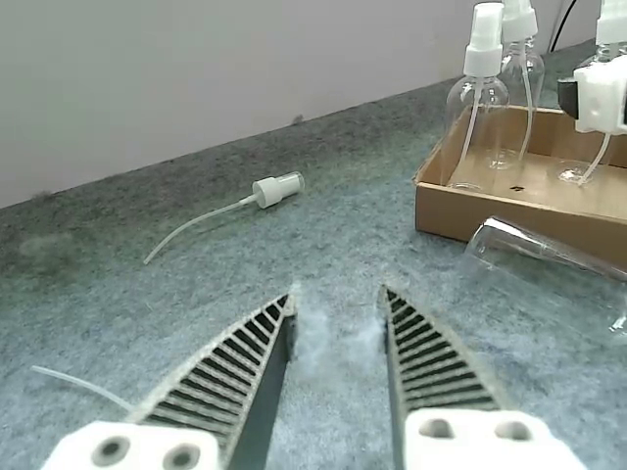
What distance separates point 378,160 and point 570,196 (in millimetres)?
163

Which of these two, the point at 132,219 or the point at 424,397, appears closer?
the point at 424,397

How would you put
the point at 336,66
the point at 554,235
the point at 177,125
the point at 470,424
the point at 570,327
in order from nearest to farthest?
the point at 470,424 < the point at 570,327 < the point at 554,235 < the point at 177,125 < the point at 336,66

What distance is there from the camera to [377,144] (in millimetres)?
447

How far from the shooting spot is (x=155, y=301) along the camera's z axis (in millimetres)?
298

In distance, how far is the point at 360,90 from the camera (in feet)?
1.701

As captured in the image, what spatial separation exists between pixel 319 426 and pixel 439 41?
1.560 ft

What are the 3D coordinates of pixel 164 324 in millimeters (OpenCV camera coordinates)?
(-95, 57, 280)

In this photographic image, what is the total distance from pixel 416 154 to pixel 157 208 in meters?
0.244

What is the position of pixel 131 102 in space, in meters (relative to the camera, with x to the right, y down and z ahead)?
(-0.171, -0.125, 0.418)

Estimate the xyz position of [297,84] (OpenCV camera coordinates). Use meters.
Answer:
(-0.018, -0.163, 0.481)

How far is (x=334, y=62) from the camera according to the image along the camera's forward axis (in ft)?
1.594

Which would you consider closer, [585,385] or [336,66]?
[585,385]

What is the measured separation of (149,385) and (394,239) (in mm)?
188

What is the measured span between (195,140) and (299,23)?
159 mm

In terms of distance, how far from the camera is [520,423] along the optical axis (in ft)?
0.257

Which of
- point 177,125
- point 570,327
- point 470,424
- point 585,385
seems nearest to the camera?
point 470,424

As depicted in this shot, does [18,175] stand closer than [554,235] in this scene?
No

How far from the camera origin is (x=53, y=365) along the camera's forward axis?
0.864 feet

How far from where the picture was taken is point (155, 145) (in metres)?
0.447

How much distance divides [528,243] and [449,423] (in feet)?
0.699

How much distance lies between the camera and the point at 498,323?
257mm

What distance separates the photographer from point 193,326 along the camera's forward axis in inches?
10.88
